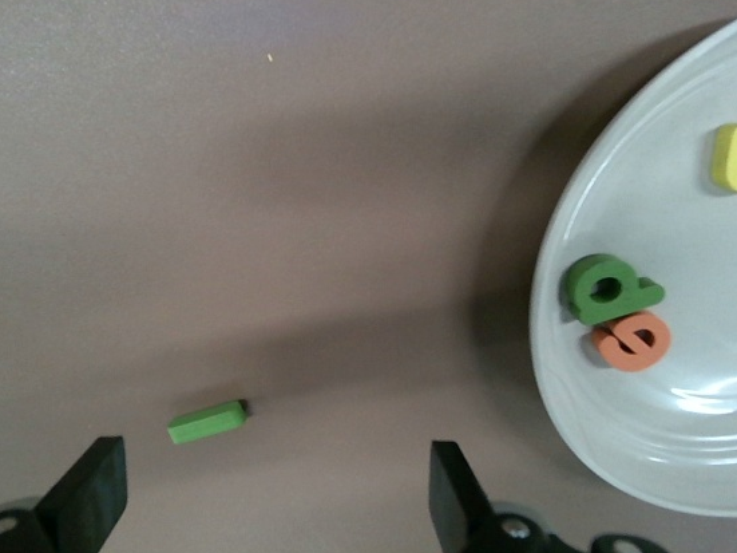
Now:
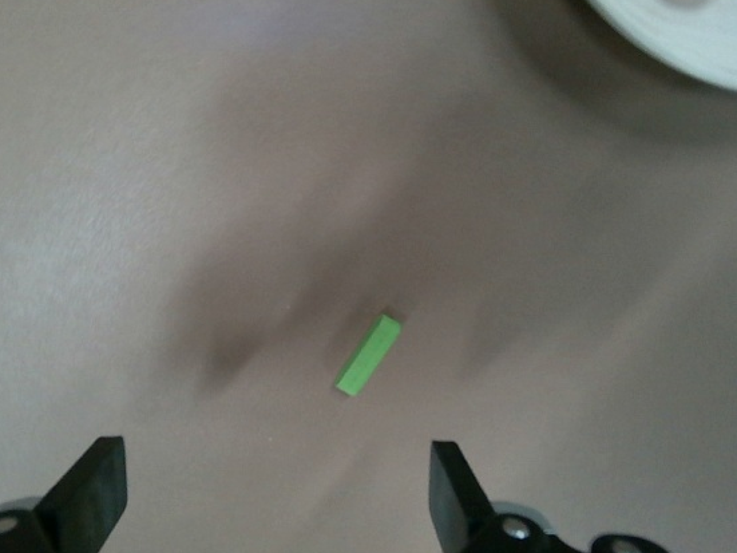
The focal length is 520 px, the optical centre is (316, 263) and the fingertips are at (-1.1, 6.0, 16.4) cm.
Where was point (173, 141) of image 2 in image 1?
[175, 173]
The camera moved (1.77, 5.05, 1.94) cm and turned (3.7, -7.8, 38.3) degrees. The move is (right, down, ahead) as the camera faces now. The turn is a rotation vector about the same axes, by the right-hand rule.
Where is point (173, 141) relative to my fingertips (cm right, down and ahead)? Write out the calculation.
Match in image 1: (175, 173)
Lens distortion: small
Without the rotation = (175, 173) rotated by (-3.7, 7.8, -38.3) degrees = (231, 288)
Shift in y = 288 − 141 = 147 px
Pixels from centre = 288 − 263 = 25 px
Depth = (focal length × move down − pixels from centre × move ahead) ÷ shift = (520 × 5.05 − 25 × 1.94) ÷ 147 = (2626 − 48.5) ÷ 147 = 2577.5 ÷ 147 = 17.5 cm
Right of the camera = (x − centre x) × depth ÷ focal length = (173 − 316) × 17.5 ÷ 520 = -4.8 cm
Down from the camera = (y − centre y) × depth ÷ focal length = (141 − 263) × 17.5 ÷ 520 = -4.1 cm
From the fingertips = (right, down, depth) − fingertips = (-4.8, -4.1, 17.5) − (-1.1, 6.0, 16.4) = (-3.7, -10.1, 1.1) cm
If I closed now, would that point be between the fingertips? no
